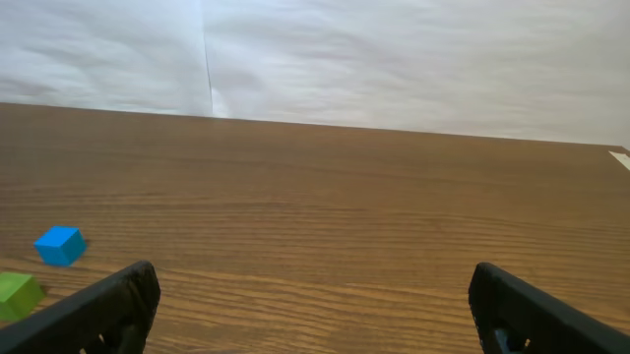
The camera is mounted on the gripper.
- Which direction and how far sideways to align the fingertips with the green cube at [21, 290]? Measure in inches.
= left: 9.3
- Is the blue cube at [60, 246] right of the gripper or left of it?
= left
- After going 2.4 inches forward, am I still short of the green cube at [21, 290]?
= yes
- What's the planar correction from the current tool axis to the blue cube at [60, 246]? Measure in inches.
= left: 9.5 and down: 4.9
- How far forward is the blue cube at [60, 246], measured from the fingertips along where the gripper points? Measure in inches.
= 6.2
